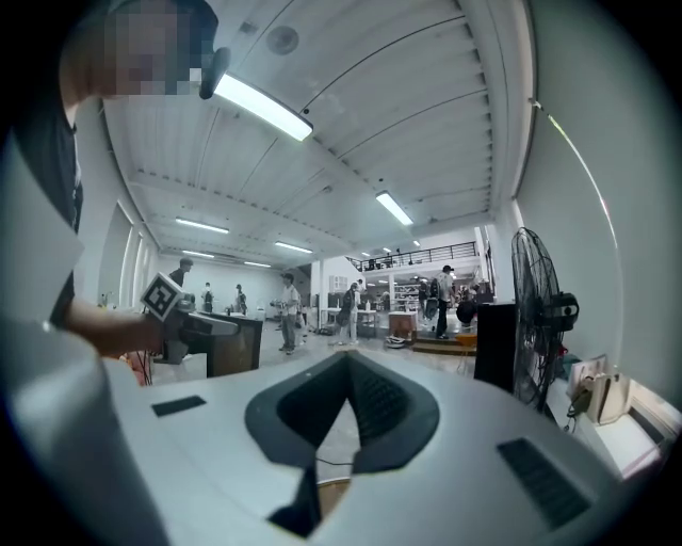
The z-distance from the camera to the dark panel at (237,343) is 0.9 feet.
The real-world distance between the dark panel at (237,343) and the surface at (443,332) is approximately 12.8 feet.
Looking through the camera, the surface at (330,208) is about 9.8 feet away.
The estimated distance from the surface at (393,131) to the surface at (301,271) is 16.3 feet.
In this image, the depth of the surface at (386,283) is roughly 18.3 feet.
From the look of it, the surface at (271,292) is 17.6 feet from the camera.
The camera is separated from the surface at (443,332) by 10.2 feet.
